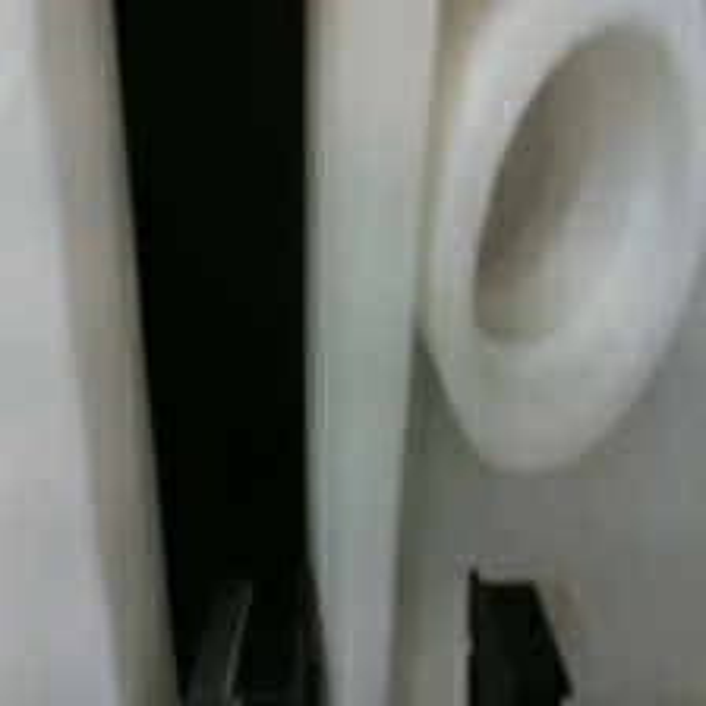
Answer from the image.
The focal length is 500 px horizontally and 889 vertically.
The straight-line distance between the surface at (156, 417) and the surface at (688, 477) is 11.6 cm.
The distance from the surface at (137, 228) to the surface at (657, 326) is 6.7 cm.
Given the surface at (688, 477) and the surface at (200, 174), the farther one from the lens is the surface at (688, 477).
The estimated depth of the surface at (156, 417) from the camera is 7.6 cm.
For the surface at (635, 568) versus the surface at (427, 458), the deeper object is the surface at (635, 568).
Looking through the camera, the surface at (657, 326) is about 6.1 cm away.
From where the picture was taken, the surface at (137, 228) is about 6.7 cm away.
